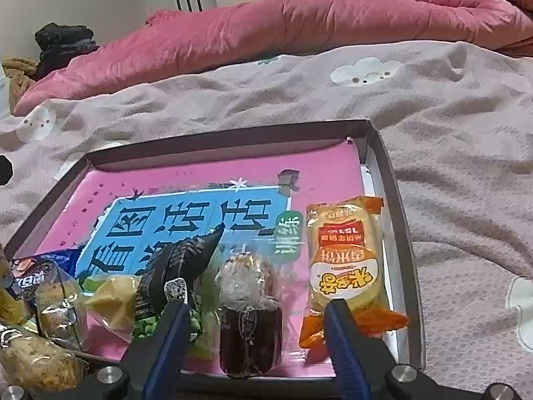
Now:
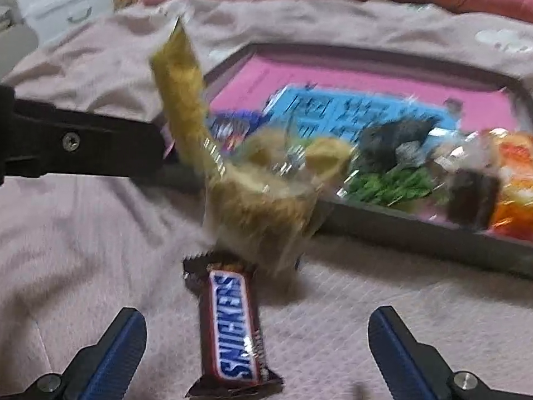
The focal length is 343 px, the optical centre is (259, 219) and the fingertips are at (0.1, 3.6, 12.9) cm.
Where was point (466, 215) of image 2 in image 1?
[234, 362]
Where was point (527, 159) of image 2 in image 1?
[355, 240]
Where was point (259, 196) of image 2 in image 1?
[31, 370]
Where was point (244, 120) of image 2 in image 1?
[59, 259]
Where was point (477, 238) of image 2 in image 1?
[258, 382]
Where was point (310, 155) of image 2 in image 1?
[96, 302]
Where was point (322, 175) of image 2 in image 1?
[113, 320]
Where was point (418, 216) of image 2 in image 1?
[188, 368]
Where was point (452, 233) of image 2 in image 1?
[228, 381]
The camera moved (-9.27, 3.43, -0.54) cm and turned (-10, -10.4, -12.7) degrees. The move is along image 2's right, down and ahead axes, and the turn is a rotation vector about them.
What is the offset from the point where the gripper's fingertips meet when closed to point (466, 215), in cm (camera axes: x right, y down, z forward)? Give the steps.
Match in image 1: (234, 362)
Lens distortion: too large to triangulate
Depth ≈ 14.0 cm
Right of the camera ≈ 9.7 cm
Down from the camera ≈ -0.2 cm
Offset = (right, down, depth) - fingertips = (9.7, -0.2, 14.0) - (0.1, 3.6, 12.9) = (9.6, -3.8, 1.1) cm
Would closing now pinch that exact spot? no
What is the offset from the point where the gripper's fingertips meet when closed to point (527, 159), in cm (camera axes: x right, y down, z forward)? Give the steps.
Match in image 1: (355, 240)
Lens distortion: too large to triangulate
Depth ≈ 16.9 cm
Right of the camera ≈ 17.2 cm
Down from the camera ≈ -3.8 cm
Offset = (right, down, depth) - fingertips = (17.2, -3.8, 16.9) - (0.1, 3.6, 12.9) = (17.1, -7.4, 4.0) cm
Would closing now pinch that exact spot? no
